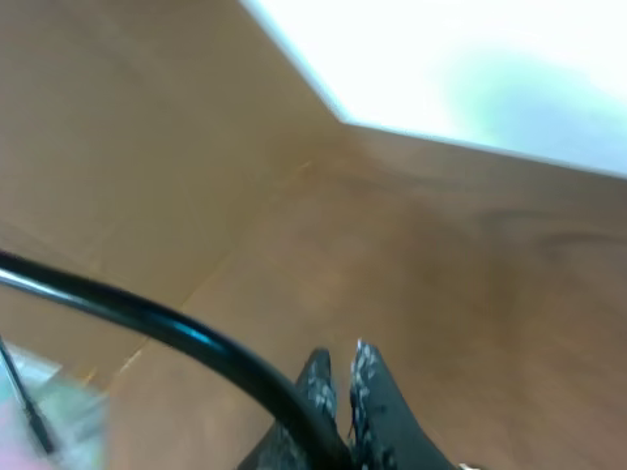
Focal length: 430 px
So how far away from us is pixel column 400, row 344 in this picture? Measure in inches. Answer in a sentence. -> The z-distance from the camera to pixel column 400, row 344 is 19.3 in.
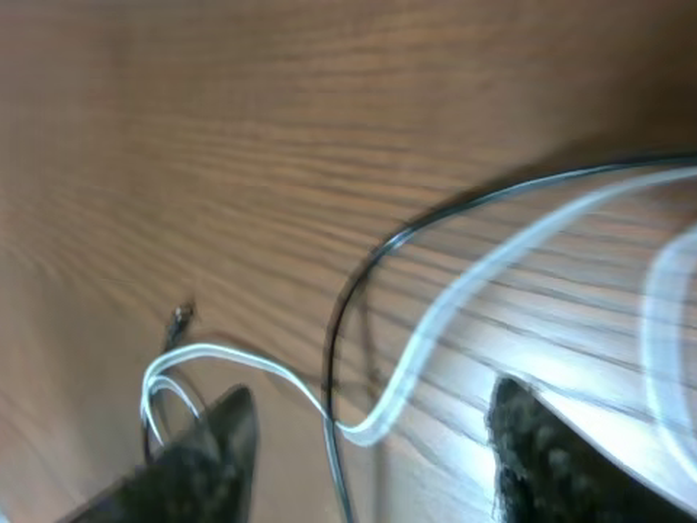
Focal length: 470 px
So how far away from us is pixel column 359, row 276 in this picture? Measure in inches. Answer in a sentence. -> The z-distance from the camera to pixel column 359, row 276 is 7.7 in.
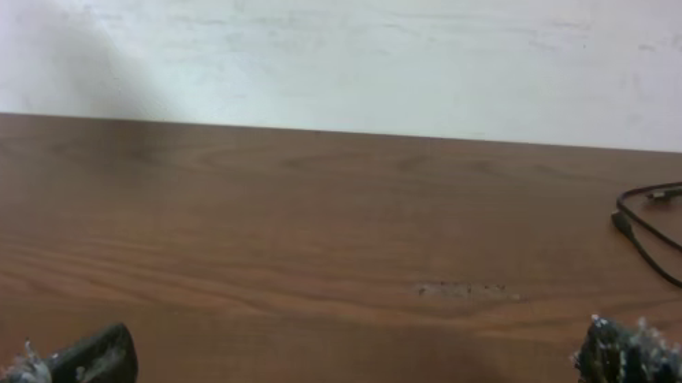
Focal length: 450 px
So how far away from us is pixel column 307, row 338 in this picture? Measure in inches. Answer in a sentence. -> The z-distance from the camera to pixel column 307, row 338 is 12.1 in.
